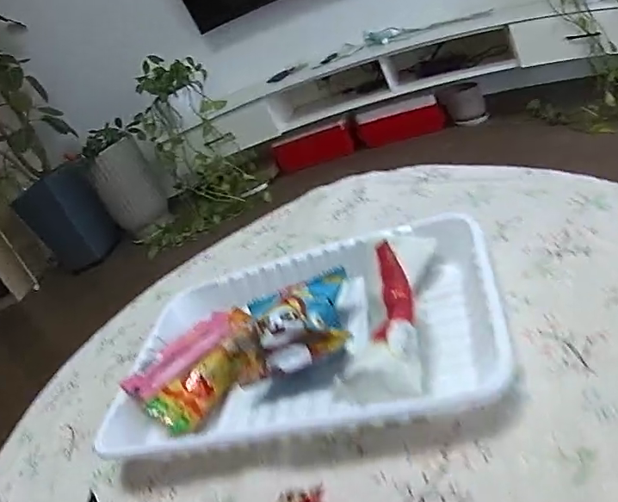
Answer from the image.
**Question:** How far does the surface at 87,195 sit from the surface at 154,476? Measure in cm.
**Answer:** 244.3

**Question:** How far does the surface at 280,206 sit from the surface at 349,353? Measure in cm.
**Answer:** 173.9

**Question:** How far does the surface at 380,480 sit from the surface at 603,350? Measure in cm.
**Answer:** 15.0

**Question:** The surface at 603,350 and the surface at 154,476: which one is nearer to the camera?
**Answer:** surface at 603,350

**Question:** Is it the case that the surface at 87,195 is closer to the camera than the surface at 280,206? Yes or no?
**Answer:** no

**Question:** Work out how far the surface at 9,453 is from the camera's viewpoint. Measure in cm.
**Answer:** 44.8

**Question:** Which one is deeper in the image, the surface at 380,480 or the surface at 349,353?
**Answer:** surface at 349,353

